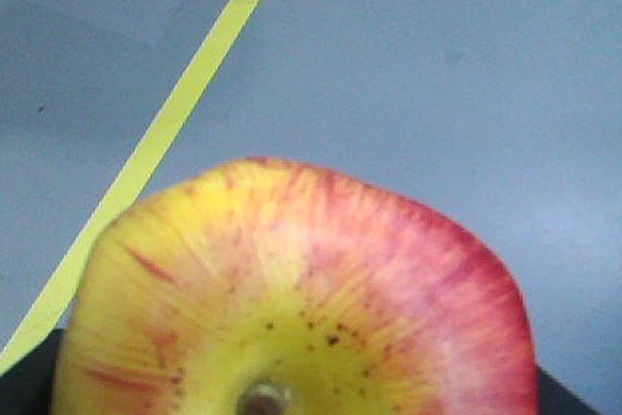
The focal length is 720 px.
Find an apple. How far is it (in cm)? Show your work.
Pixel: (289, 380)
Endpoints: (57, 368), (533, 368)
Size in the image = 533 - 57 = 476 px
Physical size ≈ 6.0 cm
Distance = focal length · physical size / size in the image = 720 · 6.0 / 476 = 9.1 cm
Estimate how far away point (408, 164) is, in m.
1.176
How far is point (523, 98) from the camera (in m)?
1.200
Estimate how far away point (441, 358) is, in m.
0.088
